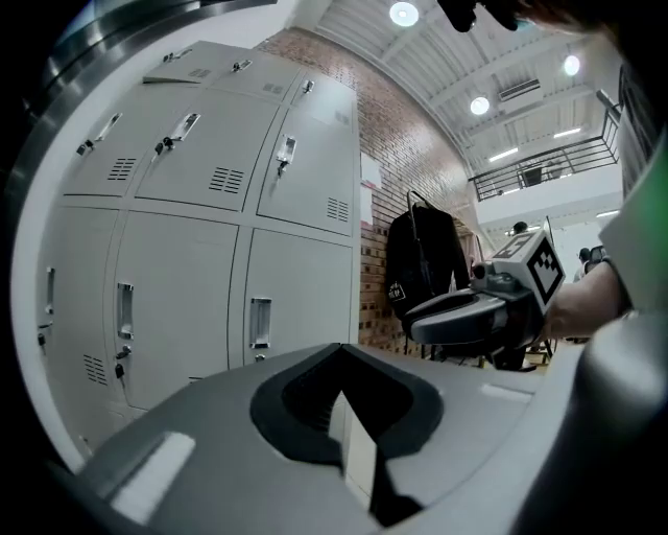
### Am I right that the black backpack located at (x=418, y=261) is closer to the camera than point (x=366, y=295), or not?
yep

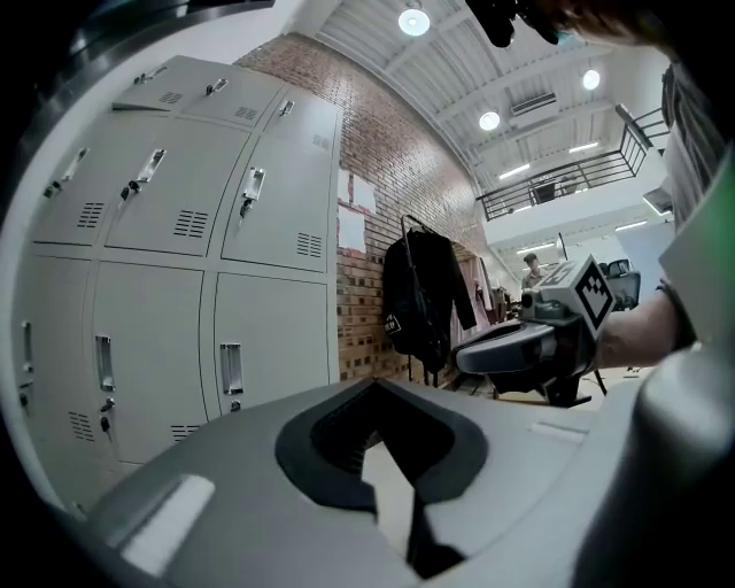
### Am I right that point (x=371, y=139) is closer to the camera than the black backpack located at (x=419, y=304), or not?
nope

